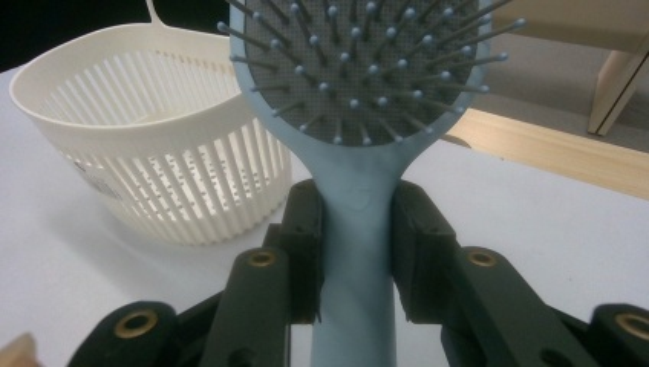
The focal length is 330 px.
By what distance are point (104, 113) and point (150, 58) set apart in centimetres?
5.5

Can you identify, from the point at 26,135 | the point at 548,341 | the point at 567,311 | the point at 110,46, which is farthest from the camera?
the point at 26,135

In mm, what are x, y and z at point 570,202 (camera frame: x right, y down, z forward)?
(178, 14, 239)

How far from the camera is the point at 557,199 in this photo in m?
0.241

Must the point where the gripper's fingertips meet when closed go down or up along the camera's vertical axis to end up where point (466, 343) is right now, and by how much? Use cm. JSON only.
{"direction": "down", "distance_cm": 2.5}

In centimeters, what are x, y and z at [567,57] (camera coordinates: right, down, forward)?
(142.4, -73.9, 193.2)

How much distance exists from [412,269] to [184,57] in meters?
0.241

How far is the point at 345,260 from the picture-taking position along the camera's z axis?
3.48 inches

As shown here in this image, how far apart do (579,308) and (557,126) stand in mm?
1591

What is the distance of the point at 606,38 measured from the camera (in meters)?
1.197

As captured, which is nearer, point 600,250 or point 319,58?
point 319,58

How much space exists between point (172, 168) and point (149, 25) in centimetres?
14.1

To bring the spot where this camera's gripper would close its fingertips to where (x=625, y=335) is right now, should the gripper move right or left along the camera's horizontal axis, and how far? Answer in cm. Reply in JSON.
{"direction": "right", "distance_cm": 3.9}

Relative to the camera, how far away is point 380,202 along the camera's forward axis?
0.089m

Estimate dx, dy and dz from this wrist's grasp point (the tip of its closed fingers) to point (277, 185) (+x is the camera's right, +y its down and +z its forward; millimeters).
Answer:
(-39, -5, 108)

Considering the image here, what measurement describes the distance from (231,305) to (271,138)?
0.147m

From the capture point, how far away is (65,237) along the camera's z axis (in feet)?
0.778

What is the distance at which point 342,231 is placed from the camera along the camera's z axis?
89 mm

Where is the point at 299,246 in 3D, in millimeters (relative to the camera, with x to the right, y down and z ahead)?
(-5, 14, 73)

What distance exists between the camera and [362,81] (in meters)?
0.079

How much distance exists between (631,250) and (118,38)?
38.1 cm

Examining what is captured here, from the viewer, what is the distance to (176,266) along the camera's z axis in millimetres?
214

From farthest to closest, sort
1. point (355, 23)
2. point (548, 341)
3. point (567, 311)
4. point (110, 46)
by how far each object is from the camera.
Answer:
point (110, 46), point (567, 311), point (355, 23), point (548, 341)

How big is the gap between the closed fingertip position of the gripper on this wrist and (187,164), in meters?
0.097

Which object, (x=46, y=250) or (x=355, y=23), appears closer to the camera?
(x=355, y=23)

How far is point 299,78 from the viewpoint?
0.082 meters

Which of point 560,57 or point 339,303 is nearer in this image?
point 339,303
